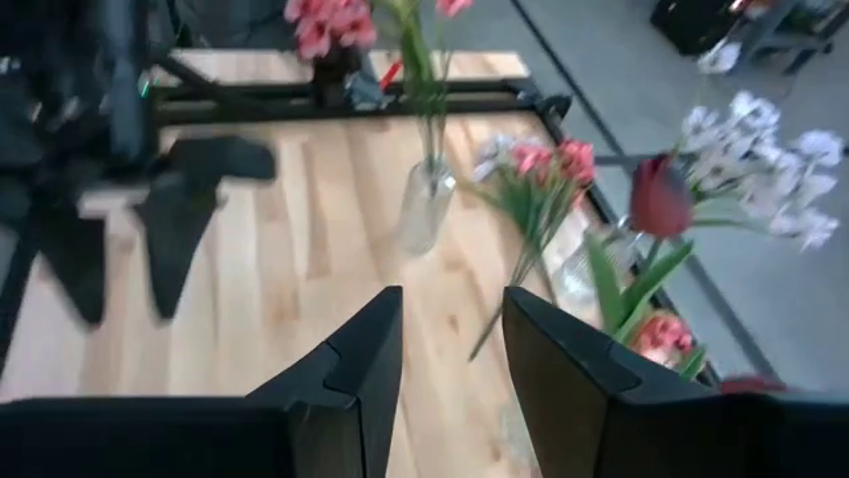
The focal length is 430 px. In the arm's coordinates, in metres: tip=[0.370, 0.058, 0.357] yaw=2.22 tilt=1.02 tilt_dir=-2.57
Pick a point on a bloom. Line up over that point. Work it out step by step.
Bloom: pixel (661, 197)
Spot straight below the gripper: below the picture
Gap right in the picture ≈ 0.130 m
Gap up in the picture ≈ 0.108 m
Picture right, in the arm's axes = (cos(yaw), sin(yaw)) = (cos(2.22), sin(2.22)) = (-0.605, 0.797)
Picture up, in the arm's axes = (-sin(yaw), cos(yaw)) = (-0.797, -0.605)
Move = gap right × picture right + gap up × picture up = 0.130 × (-0.605, 0.797) + 0.108 × (-0.797, -0.605) = (-0.165, 0.038) m
Goal = tip + move = (0.370, 0.058) + (-0.165, 0.038) = (0.205, 0.096) m
Length of the move = √((-0.165)² + 0.038²) = 0.169 m
Lined up before the move (within 0.02 m)? 0.169 ≥ 0.02, so no
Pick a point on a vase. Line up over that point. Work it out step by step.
Vase: pixel (431, 183)
Spot straight below the gripper: below the picture
Gap right in the picture ≈ 0.032 m
Gap up in the picture ≈ 0.284 m
Picture right, in the arm's axes = (cos(yaw), sin(yaw)) = (cos(2.22), sin(2.22)) = (-0.605, 0.797)
Picture up, in the arm's axes = (-sin(yaw), cos(yaw)) = (-0.797, -0.605)
Move = gap right × picture right + gap up × picture up = 0.032 × (-0.605, 0.797) + 0.284 × (-0.797, -0.605) = (-0.246, -0.146) m
Goal = tip + move = (0.370, 0.058) + (-0.246, -0.146) = (0.124, -0.088) m
Length of the move = √((-0.246)² + (-0.146)²) = 0.286 m
Lined up before the move (within 0.02 m)? 0.286 ≥ 0.02, so no
